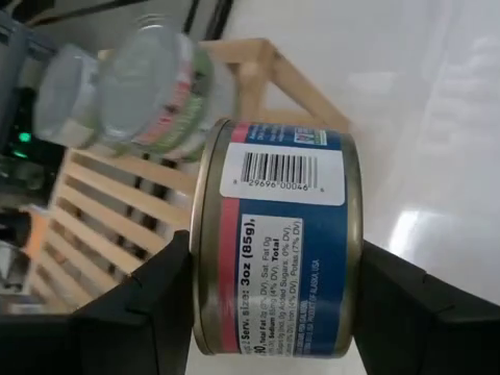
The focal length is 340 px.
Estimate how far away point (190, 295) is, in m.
0.08
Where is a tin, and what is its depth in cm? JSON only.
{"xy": [277, 240], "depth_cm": 8.3}
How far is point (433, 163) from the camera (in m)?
0.30
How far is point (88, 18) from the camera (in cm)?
260.4
